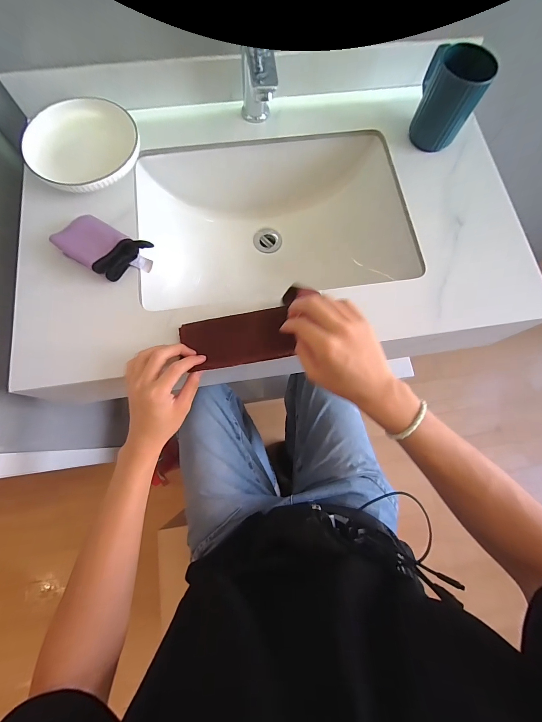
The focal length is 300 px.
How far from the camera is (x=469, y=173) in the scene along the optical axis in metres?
0.504

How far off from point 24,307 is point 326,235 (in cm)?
53.8

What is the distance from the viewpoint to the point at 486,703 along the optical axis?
0.206 meters

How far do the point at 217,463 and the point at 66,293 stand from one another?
400 millimetres

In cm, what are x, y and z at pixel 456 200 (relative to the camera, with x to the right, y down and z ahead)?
(31.2, -27.0, 50.0)

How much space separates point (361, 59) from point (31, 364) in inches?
28.36

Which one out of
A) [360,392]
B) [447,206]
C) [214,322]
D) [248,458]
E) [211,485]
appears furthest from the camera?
[248,458]

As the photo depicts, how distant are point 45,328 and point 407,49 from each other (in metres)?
0.713

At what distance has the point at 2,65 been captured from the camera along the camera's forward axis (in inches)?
19.81

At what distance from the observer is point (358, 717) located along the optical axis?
0.199 m

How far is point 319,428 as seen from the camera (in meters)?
0.630

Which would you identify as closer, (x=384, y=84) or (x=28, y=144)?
(x=28, y=144)

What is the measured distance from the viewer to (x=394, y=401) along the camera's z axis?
0.320 meters

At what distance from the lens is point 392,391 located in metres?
0.323

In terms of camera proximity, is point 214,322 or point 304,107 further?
point 304,107

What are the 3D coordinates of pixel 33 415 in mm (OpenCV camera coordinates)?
(-424, 98, 531)

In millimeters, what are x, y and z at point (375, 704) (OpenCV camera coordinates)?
(73, 238, 206)

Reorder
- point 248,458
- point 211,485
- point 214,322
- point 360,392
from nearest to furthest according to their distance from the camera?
1. point 360,392
2. point 214,322
3. point 211,485
4. point 248,458

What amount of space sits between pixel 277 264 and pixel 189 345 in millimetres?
326

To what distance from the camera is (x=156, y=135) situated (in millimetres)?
510

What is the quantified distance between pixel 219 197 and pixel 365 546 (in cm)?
67.2

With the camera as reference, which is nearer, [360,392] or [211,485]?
[360,392]

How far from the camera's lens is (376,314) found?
46.6cm
